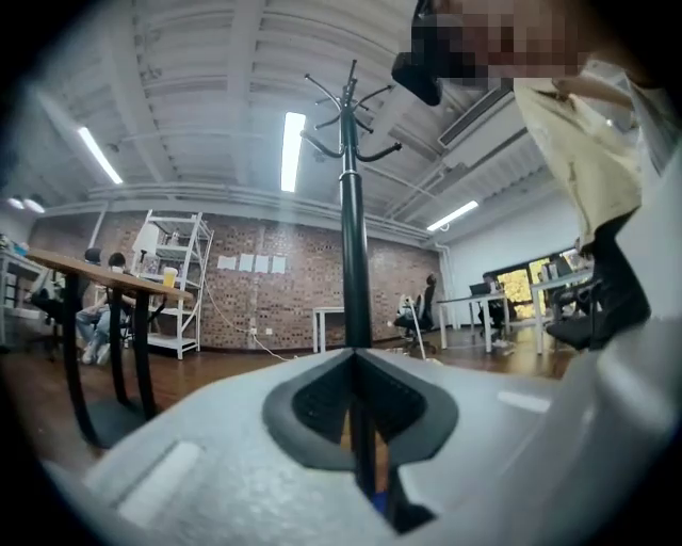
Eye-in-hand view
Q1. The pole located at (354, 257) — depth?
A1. 0.3 meters

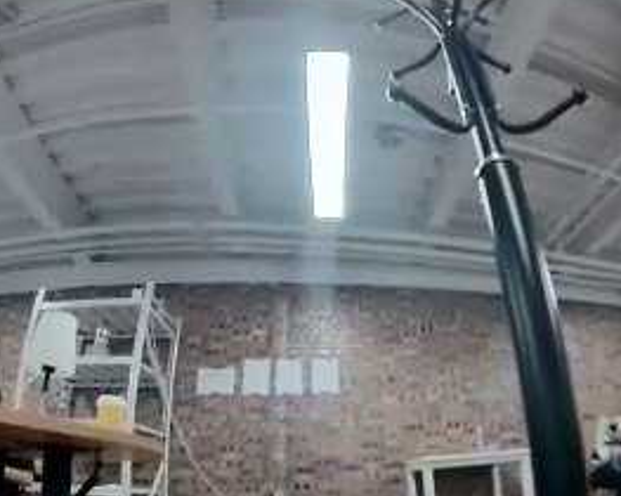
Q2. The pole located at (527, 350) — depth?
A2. 0.3 meters

